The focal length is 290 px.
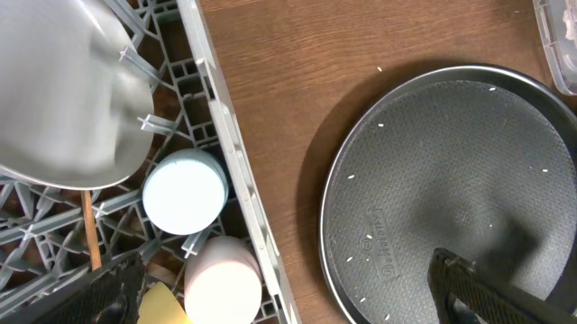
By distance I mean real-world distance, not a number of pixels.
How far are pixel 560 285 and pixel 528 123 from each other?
21.2 cm

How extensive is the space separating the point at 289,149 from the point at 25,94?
225mm

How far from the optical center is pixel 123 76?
0.894 ft

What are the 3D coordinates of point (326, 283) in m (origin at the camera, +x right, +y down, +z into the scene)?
(0.041, 0.133, 0.321)

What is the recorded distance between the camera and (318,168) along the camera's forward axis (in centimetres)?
33.5

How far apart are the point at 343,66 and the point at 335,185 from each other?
0.14 meters

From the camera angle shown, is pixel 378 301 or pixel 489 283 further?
pixel 378 301

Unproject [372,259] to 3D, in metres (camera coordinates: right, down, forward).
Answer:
(0.098, 0.114, 0.343)

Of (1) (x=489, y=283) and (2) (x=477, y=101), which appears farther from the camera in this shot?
(2) (x=477, y=101)

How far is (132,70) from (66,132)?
9.7cm

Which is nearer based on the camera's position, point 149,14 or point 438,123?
point 149,14

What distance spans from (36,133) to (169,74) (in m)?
0.15

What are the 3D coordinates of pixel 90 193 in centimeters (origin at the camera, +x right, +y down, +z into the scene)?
(-20.2, 3.1, 29.6)

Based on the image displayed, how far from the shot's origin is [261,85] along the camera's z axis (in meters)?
0.32

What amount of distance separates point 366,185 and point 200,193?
19.6 cm

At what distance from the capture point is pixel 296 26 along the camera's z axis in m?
0.33

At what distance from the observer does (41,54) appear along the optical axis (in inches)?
8.10

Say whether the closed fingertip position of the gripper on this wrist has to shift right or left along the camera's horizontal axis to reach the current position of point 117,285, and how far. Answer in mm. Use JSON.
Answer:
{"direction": "left", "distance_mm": 47}

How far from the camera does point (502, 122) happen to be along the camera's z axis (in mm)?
355

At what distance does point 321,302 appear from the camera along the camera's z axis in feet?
1.12

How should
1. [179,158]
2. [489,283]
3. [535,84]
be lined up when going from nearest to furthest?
[489,283] → [179,158] → [535,84]

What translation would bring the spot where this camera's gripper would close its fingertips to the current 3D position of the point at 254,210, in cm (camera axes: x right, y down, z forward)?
(-2.7, 0.5, 14.1)

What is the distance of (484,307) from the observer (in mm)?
70

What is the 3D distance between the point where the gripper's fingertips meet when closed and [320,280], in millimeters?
268

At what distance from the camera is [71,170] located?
0.638 ft

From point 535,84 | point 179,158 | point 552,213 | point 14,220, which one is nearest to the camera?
point 179,158

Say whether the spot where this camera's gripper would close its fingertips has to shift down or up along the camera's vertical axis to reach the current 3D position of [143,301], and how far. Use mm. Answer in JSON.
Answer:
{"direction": "down", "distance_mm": 77}
